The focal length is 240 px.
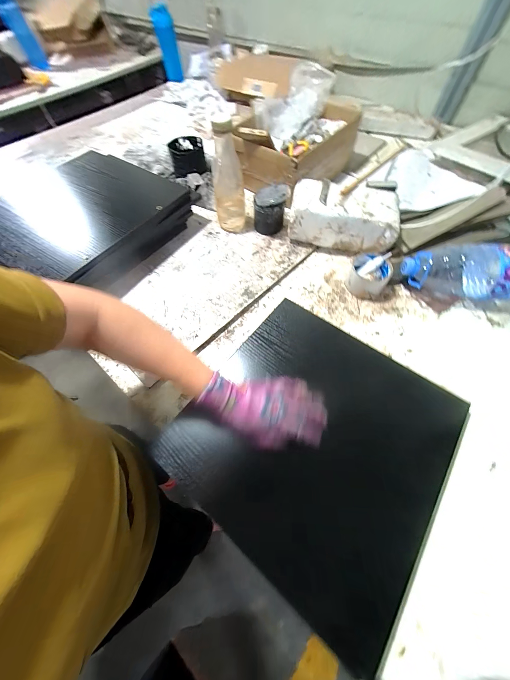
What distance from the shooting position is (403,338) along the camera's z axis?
1.609 feet

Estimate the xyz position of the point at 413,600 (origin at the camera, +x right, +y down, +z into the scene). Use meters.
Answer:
(0.205, 0.337, 0.311)

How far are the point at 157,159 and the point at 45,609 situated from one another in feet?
3.637

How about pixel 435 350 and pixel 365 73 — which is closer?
pixel 435 350

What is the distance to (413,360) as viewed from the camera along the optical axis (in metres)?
0.467

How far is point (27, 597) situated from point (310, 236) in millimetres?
670

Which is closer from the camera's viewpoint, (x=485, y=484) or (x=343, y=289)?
(x=485, y=484)

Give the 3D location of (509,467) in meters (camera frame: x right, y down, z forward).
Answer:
(0.395, 0.198, 0.373)

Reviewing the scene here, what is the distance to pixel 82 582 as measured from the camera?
7.46 inches

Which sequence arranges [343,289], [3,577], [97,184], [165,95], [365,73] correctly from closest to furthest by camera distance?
1. [3,577]
2. [343,289]
3. [97,184]
4. [365,73]
5. [165,95]

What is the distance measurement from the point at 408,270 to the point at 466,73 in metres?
0.809

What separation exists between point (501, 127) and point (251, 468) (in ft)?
3.782

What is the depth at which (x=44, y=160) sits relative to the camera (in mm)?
985

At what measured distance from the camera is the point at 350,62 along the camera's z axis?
37.42 inches

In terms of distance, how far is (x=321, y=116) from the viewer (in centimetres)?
72.2

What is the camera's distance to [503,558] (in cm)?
32.6

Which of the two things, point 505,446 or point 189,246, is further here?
point 189,246

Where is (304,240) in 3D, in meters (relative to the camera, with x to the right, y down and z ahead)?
(0.125, -0.252, 0.611)

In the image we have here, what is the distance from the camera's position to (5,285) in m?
0.207

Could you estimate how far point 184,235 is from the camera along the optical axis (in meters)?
0.662

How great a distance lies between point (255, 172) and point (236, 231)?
19.8cm

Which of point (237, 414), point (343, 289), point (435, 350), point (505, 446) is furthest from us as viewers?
point (343, 289)

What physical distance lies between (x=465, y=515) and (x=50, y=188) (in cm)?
166.4
